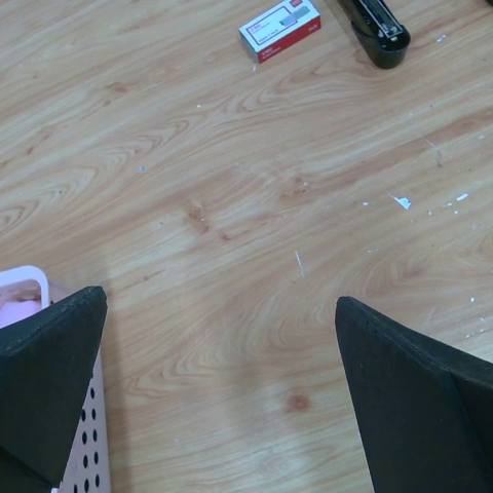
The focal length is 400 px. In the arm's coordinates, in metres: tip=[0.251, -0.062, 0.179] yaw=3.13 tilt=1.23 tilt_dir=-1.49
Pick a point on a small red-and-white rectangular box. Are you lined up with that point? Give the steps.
Small red-and-white rectangular box: pixel (292, 20)
Where the gripper would land if lowered vertically: (277, 348)
Gap right in the picture ≈ 0.027 m
Gap up in the picture ≈ 0.297 m
Picture right, in the arm's axes = (cos(yaw), sin(yaw)) = (cos(3.13), sin(3.13)) = (-1.000, 0.012)
Picture up, in the arm's axes = (-sin(yaw), cos(yaw)) = (-0.012, -1.000)
Move = gap right × picture right + gap up × picture up = 0.027 × (-1.000, 0.012) + 0.297 × (-0.012, -1.000) = (-0.031, -0.297) m
Target = tip + move = (0.251, -0.062) + (-0.031, -0.297) = (0.220, -0.359) m
Length of the move = √((-0.031)² + (-0.297)²) = 0.299 m
Lined up (within 0.02 m)? 0.299 ≥ 0.02, so no
